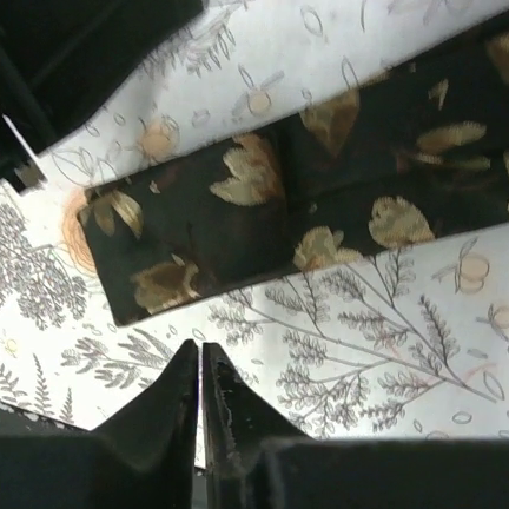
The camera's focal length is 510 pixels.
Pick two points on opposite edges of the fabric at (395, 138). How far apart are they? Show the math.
True span ≈ 5.7 cm
Edge pixels: (379, 77), (423, 242)
Apparent span = sqrt((423 - 379)^2 + (242 - 77)^2) = 171 px
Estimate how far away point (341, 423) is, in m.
0.21
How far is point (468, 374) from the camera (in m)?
0.19
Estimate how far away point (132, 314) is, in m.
0.19
